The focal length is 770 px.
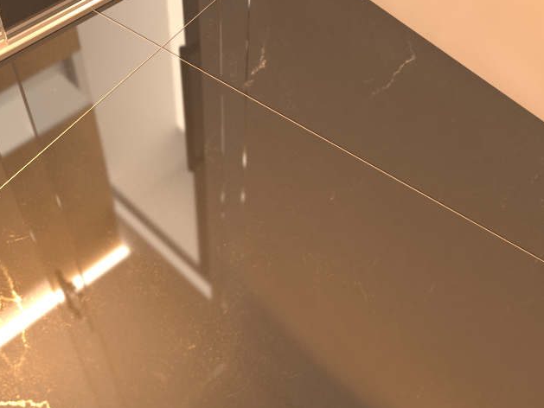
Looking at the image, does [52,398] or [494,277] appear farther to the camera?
[494,277]

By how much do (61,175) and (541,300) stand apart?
114 cm

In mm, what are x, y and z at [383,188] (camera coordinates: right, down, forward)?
(272, -39, 1858)

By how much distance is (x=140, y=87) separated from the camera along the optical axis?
2.00m

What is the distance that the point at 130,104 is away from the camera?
197 centimetres

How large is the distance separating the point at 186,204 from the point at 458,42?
0.88m

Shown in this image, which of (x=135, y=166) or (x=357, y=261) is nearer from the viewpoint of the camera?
(x=357, y=261)

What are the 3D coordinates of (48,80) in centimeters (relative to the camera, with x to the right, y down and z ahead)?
(-56, -31, 200)

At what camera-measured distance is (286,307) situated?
5.44 feet

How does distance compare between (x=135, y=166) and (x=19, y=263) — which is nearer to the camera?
(x=19, y=263)

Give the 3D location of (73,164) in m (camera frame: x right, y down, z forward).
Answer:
(-0.47, -0.09, 1.85)

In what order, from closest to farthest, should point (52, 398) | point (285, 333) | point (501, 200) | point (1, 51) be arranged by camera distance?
point (52, 398) < point (285, 333) < point (501, 200) < point (1, 51)

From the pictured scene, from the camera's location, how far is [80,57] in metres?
2.05

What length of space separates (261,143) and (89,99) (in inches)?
17.5

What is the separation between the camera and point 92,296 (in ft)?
5.42

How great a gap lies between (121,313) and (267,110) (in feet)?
2.16

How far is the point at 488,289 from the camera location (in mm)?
1709

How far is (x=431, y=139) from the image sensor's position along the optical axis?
1.95 metres

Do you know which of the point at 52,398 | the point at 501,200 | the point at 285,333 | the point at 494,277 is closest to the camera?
the point at 52,398

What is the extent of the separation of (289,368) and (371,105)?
30.5 inches

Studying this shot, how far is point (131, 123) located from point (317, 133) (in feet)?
1.51

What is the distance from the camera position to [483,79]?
2089mm

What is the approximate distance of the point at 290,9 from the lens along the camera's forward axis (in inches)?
86.7
